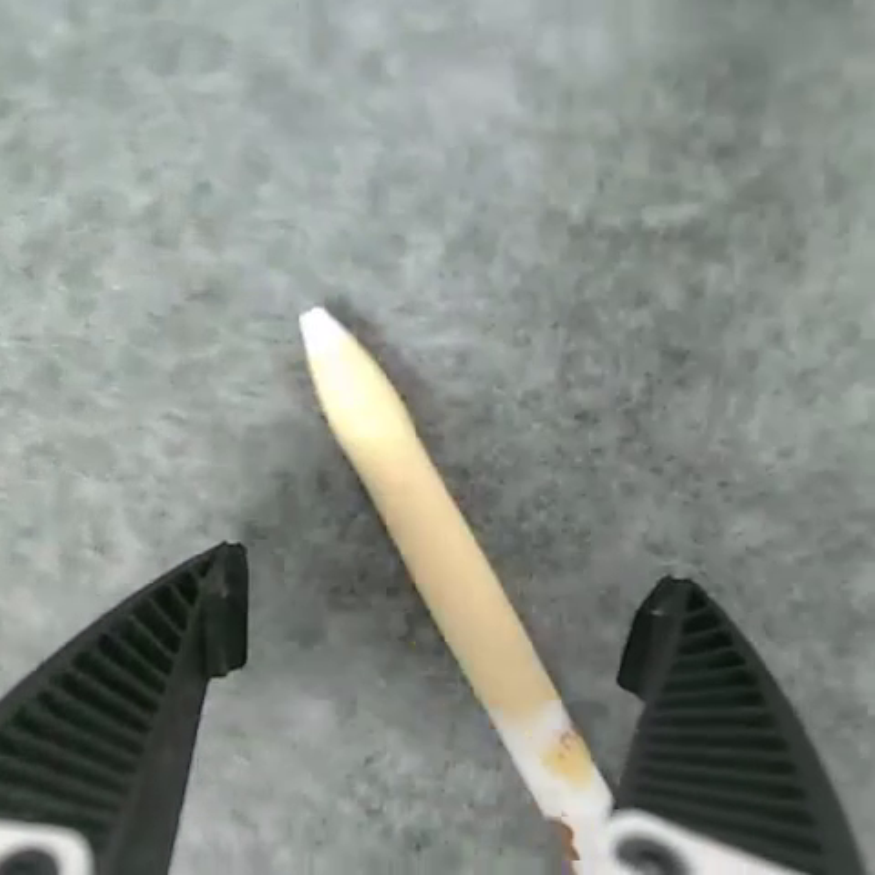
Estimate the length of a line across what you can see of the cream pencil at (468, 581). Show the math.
Real size ≈ 1.1 cm
Edges: (426, 604), (492, 569)
Apparent size = √((492 - 426)² + (604 - 569)²) = 75 px
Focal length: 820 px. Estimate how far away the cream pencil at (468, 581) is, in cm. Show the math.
Distance = focal length · real size / apparent size = 820 · 1.1 / 75 = 12.0 cm
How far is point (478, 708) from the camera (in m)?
0.132
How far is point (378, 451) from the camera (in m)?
0.121
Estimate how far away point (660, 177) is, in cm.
13.1
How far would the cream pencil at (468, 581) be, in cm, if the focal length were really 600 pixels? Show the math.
Distance = focal length · real size / apparent size = 600 · 1.1 / 75 = 8.8 cm
